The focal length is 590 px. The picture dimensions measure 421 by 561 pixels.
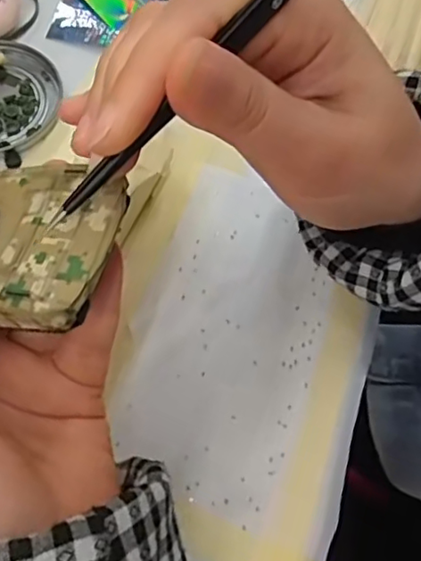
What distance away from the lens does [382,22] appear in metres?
0.366

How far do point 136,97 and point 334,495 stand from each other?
197mm

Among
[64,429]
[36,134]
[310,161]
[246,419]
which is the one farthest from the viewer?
[36,134]

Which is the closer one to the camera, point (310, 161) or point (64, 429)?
point (310, 161)

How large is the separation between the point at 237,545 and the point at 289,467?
0.119 feet

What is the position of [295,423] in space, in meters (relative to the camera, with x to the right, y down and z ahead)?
(0.036, 0.059, 0.272)

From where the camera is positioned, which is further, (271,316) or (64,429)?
(271,316)

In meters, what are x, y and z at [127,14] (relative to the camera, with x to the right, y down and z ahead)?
(-0.053, -0.169, 0.349)

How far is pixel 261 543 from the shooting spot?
25.4 cm

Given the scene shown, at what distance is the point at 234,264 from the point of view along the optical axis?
29.5 centimetres

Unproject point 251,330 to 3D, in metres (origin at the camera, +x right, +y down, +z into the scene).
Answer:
(0.019, 0.021, 0.288)

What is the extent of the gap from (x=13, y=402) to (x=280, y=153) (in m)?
0.119

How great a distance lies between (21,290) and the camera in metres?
0.156

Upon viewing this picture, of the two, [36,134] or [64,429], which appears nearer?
[64,429]

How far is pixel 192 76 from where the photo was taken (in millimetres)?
132

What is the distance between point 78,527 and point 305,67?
134mm

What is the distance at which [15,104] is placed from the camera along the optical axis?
31.7 centimetres

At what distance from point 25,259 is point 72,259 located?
1.4 cm

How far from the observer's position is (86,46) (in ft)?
1.116

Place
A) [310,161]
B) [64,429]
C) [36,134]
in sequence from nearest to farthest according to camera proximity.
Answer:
1. [310,161]
2. [64,429]
3. [36,134]

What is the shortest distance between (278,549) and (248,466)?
0.032 m

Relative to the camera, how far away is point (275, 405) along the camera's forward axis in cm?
27.5

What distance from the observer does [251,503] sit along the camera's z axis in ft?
0.849
